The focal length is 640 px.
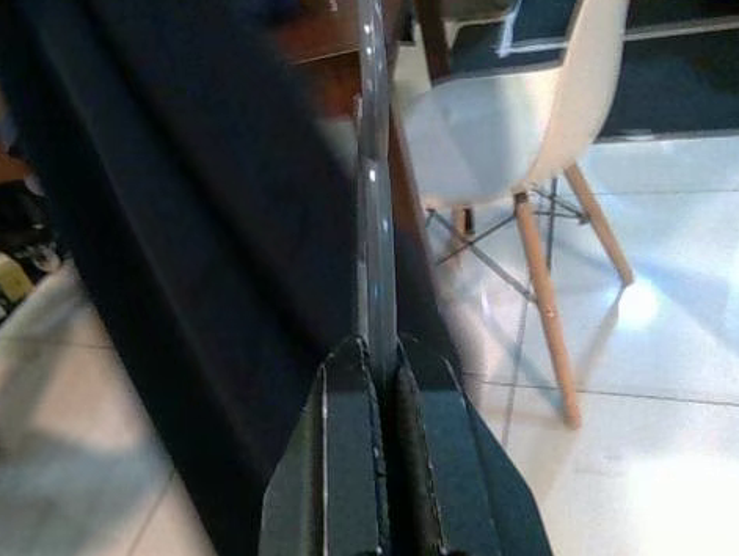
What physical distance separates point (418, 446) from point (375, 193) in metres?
0.046

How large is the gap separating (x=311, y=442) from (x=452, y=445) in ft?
0.056

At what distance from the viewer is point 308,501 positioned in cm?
7.0

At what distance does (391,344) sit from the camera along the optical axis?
9.6 centimetres

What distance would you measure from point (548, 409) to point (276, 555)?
113.7 centimetres

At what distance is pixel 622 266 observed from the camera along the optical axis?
1253 mm

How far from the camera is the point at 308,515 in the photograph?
2.72 inches

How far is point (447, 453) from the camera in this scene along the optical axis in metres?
0.076

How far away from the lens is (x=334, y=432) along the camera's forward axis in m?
0.077

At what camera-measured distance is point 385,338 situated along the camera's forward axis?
0.316ft

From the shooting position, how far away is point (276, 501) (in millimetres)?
73

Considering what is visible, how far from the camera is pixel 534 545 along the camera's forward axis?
0.070 m

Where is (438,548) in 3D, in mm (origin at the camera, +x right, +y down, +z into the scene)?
(7, 29, 69)

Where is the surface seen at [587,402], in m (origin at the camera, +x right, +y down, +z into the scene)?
(0.371, 0.214, 1.135)

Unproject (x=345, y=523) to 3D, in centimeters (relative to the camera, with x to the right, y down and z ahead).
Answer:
(-0.3, 2.6, 6.7)
